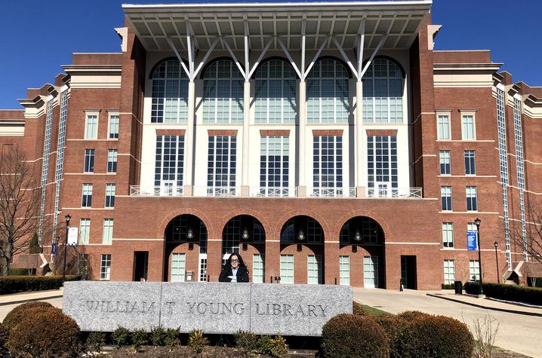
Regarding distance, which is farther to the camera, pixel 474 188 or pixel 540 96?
pixel 540 96

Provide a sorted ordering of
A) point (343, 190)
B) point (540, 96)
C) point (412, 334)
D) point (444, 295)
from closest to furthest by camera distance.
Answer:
point (412, 334)
point (444, 295)
point (343, 190)
point (540, 96)

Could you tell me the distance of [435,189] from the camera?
37.7 meters

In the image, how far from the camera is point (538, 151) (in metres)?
49.6

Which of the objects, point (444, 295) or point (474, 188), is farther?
point (474, 188)

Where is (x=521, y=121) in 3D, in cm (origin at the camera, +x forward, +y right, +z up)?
(4912, 2455, 563)

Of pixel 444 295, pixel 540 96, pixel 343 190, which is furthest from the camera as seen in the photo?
pixel 540 96

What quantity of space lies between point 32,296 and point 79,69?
77.0ft

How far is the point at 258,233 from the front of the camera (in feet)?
132

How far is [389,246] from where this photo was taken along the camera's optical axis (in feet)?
121

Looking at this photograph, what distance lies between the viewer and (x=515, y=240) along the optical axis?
4350 centimetres

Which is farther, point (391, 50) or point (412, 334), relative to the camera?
point (391, 50)

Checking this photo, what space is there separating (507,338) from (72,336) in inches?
466

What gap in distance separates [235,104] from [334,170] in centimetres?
1012

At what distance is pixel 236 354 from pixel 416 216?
29458 millimetres

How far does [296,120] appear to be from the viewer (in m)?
41.9

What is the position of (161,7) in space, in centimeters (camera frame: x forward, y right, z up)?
(3806, -829, 1308)

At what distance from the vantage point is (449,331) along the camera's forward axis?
9.52m

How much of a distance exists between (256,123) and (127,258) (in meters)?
15.0

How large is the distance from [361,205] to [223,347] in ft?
92.4

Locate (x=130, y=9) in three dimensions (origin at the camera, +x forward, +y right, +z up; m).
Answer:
(38.34, -10.78, 13.01)

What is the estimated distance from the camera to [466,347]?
371 inches

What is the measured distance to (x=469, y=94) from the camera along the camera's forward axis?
4272 cm
